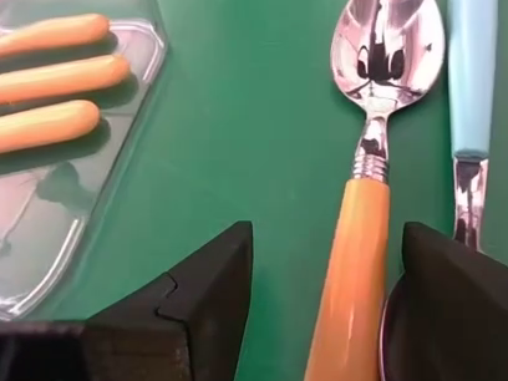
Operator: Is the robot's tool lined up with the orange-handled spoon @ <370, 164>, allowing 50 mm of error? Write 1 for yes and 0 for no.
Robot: 1
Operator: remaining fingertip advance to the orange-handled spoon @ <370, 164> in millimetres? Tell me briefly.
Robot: About 17 mm along the axis.
